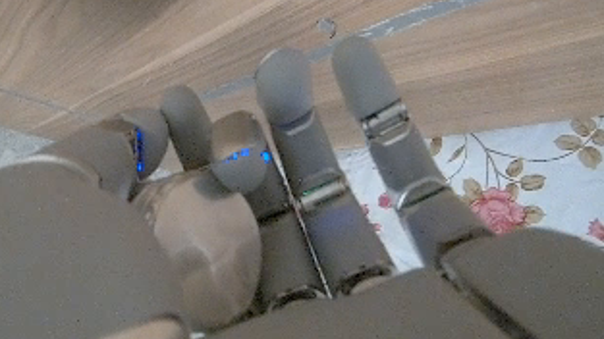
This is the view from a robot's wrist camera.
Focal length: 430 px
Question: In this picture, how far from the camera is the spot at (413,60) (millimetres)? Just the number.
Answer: 386

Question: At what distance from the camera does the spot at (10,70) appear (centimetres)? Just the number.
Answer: 43.6

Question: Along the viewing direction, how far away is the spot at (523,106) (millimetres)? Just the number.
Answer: 463

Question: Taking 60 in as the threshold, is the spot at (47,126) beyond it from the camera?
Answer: no

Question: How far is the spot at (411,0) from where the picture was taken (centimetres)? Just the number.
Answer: 30.8

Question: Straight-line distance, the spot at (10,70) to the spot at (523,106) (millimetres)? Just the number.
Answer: 535

